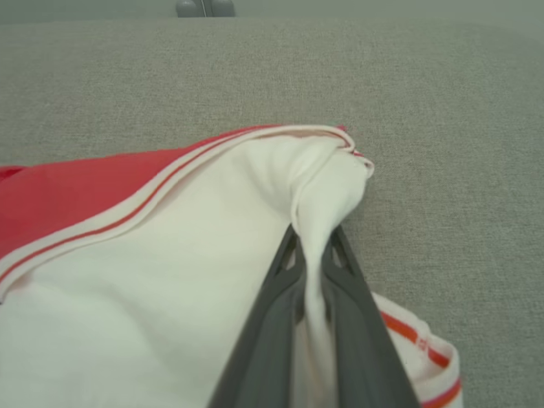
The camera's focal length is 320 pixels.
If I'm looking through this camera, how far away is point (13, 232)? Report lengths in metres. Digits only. 0.178
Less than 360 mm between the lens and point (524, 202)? Yes.
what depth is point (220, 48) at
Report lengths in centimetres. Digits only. 26.9
